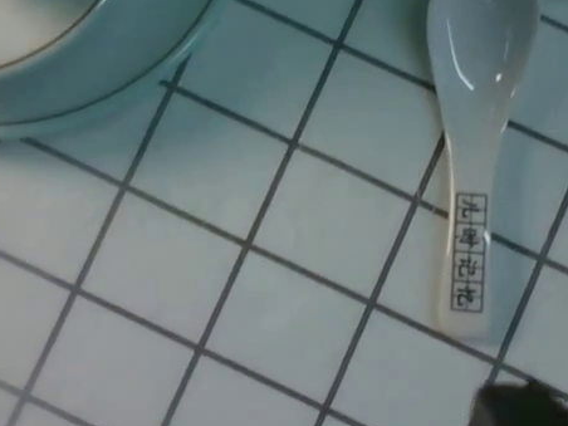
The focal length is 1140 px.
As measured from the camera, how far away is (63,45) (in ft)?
1.156

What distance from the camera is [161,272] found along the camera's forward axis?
1.304 feet

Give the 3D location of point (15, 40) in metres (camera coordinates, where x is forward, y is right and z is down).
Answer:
(0.356, -0.085, -0.055)

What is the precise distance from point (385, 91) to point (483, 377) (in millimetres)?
106

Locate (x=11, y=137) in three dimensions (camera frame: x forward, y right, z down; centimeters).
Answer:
(38.4, -9.3, -2.6)

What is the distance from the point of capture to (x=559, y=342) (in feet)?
1.342

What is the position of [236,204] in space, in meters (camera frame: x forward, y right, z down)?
(0.402, -0.017, -0.003)

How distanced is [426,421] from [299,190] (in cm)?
9.1

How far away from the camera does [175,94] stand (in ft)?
1.326

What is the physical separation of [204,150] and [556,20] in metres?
0.137

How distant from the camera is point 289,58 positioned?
409 millimetres

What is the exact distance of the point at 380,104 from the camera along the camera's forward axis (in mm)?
411

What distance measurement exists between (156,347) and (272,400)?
0.144 feet

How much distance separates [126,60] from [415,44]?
105mm

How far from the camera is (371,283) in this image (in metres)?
0.404

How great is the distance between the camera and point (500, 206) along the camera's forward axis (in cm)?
41.2

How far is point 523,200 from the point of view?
1.353 ft

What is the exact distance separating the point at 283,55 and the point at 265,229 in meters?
0.063
